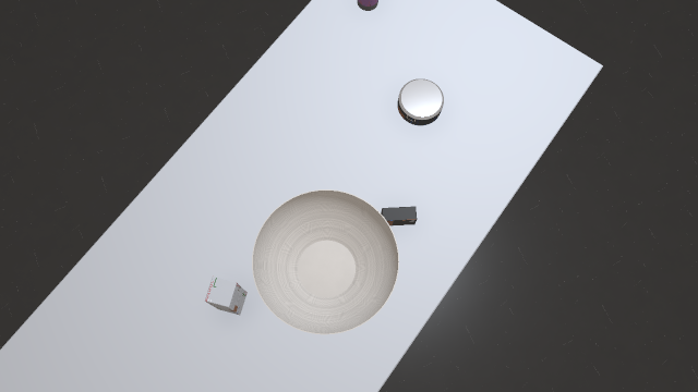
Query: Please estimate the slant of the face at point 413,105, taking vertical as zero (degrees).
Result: 90
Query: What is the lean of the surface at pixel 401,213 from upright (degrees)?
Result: 88
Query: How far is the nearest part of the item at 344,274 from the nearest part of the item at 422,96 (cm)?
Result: 21
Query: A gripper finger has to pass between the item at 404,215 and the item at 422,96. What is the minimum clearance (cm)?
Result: 17
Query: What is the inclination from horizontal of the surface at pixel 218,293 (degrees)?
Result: 0
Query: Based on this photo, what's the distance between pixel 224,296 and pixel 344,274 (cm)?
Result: 22
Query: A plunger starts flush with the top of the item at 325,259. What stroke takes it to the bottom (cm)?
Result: 8
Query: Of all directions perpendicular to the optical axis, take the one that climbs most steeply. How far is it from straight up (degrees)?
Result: 73
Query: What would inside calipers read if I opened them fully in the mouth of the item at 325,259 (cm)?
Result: 24
